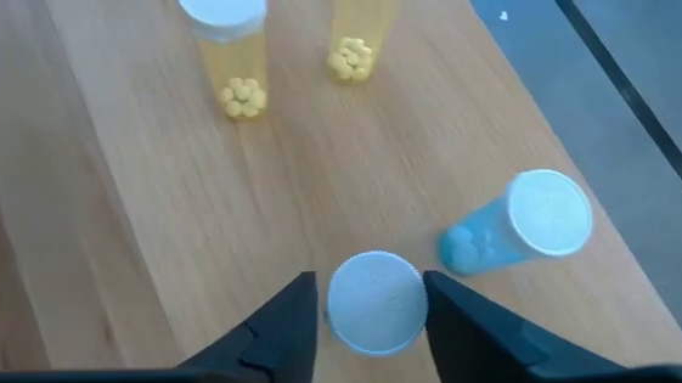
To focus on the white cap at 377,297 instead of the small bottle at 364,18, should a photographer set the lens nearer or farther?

Nearer

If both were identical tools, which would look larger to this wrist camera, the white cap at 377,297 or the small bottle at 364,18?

The white cap

